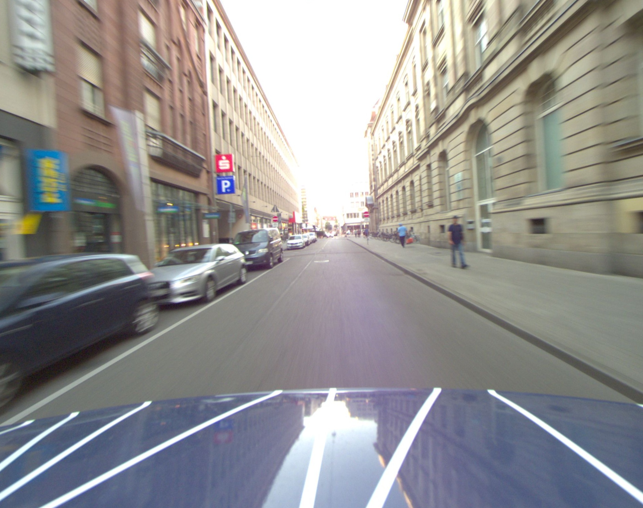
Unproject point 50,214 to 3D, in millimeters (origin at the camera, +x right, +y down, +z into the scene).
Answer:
(-7015, -1051, 8241)

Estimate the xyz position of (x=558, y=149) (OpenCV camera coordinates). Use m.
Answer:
(7.31, -3.23, 9.02)

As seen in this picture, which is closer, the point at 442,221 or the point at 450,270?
the point at 450,270

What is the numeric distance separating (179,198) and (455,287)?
14.3 metres

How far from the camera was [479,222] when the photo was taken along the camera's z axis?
14.5 metres

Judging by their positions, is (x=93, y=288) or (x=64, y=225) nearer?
(x=93, y=288)

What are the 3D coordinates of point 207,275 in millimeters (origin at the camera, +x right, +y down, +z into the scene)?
(-2781, 513, 7743)

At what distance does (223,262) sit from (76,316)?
446 centimetres

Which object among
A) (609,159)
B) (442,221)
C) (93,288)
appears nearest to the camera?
(93,288)

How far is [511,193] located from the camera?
10.8m

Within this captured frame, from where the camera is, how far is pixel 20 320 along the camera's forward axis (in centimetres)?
337

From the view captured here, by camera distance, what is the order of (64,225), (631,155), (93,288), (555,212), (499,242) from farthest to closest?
(499,242) → (64,225) → (555,212) → (631,155) → (93,288)

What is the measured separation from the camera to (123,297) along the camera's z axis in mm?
4997

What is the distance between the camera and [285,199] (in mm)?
52780

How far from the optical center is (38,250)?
8511mm

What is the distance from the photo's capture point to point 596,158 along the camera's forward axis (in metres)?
7.15

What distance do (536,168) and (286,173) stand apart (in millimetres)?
47770

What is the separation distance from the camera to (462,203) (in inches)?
598

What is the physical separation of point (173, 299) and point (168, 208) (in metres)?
7.45

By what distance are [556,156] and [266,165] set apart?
107ft

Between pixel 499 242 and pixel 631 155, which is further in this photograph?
pixel 499 242

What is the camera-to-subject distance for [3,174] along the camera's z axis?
25.9ft

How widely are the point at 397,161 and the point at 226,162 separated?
65.5 ft
